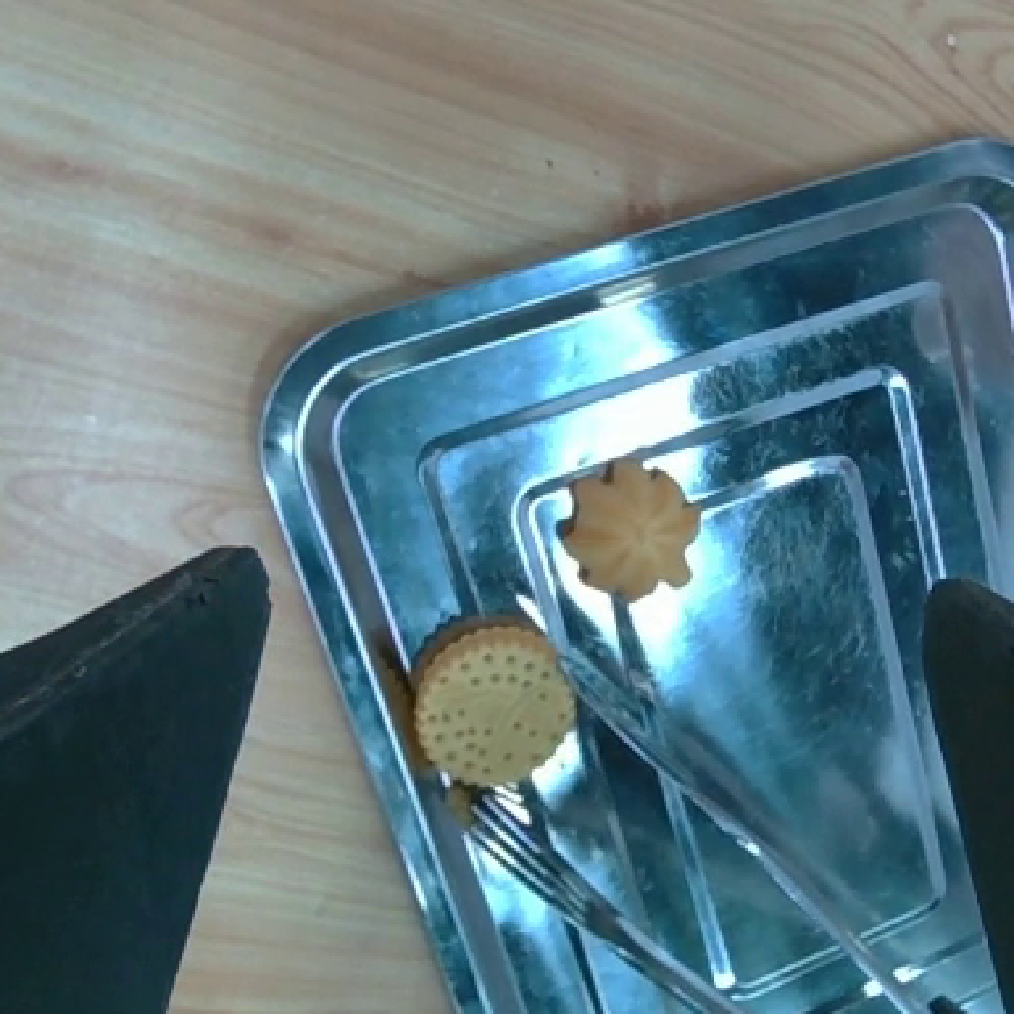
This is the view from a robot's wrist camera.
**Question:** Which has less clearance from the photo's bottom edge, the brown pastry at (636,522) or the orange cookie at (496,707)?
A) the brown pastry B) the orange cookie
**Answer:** B)

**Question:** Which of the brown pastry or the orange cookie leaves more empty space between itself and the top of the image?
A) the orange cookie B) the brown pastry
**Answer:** A)

